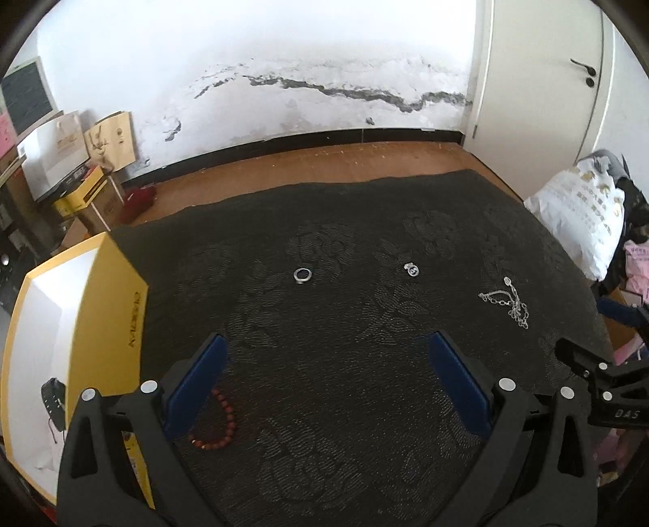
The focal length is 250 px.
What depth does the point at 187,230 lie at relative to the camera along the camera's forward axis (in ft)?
1.145

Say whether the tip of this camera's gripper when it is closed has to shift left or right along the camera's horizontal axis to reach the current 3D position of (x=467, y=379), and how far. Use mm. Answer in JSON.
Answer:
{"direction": "right", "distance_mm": 50}

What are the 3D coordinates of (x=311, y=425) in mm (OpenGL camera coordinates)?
(-12, -142, -184)

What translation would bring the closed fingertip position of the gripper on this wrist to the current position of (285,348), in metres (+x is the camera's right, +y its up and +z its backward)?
(-0.039, -0.049, -0.101)

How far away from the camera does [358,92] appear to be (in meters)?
1.219

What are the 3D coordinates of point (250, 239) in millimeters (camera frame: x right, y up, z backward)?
(-101, 32, -328)

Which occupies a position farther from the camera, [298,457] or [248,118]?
[248,118]

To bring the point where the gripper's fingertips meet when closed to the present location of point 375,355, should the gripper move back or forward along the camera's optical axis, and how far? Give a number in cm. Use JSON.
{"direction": "forward", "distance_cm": 9.4}

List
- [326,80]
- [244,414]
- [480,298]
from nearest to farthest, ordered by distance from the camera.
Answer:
[244,414] → [480,298] → [326,80]

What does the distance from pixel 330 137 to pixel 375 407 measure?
1519mm

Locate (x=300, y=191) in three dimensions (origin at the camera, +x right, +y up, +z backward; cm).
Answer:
(-4.1, 11.7, -39.6)

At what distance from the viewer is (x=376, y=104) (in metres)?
1.289

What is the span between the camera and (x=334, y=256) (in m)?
0.304

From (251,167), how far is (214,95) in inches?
19.80

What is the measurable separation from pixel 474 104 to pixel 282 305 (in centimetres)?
183.0

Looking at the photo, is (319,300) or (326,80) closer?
(319,300)

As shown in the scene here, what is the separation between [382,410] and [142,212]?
1.518m

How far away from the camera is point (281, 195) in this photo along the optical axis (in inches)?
15.37

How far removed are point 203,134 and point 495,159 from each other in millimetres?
1837

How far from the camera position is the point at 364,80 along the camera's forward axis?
3.810ft

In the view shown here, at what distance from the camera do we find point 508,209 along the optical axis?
1.201 ft

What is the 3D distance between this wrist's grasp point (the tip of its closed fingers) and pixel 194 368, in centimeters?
7.2

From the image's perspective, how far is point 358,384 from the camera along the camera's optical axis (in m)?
0.207

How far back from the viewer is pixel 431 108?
1337 mm

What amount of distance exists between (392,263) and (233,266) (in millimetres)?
198

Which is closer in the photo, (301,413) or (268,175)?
(301,413)

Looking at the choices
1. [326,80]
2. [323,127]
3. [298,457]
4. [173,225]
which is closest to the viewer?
[298,457]
